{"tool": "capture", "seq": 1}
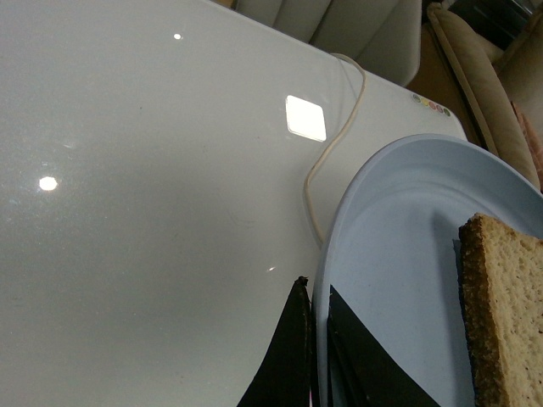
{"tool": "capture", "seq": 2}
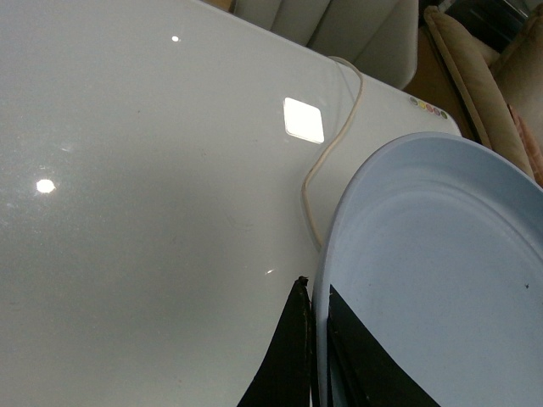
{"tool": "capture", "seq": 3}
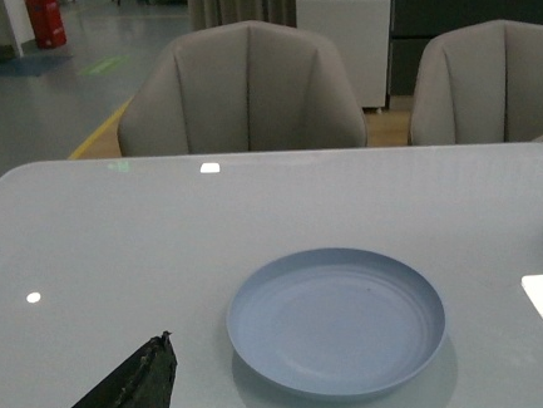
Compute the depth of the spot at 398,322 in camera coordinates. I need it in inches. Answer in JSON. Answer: {"estimate_in": 18.1}
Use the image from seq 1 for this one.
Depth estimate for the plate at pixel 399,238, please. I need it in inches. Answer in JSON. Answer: {"estimate_in": 5.7}
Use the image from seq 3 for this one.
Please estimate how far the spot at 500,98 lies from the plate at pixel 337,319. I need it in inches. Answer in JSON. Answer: {"estimate_in": 28.3}
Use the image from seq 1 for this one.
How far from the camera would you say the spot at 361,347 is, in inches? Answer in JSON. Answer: {"estimate_in": 2.8}
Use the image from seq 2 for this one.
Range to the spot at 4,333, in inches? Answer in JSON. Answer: {"estimate_in": 10.2}
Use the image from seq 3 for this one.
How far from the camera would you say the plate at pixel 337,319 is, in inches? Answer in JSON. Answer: {"estimate_in": 18.5}
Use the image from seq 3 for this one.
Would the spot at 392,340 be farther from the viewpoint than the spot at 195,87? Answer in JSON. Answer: {"estimate": false}
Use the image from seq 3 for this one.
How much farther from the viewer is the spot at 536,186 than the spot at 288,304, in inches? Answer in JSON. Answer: {"estimate_in": 7.7}
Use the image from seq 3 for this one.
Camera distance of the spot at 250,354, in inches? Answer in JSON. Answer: {"estimate_in": 17.0}
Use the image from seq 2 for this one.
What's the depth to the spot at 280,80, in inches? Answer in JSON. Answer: {"estimate_in": 22.5}
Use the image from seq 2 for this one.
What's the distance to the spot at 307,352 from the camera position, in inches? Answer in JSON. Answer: {"estimate_in": 2.8}
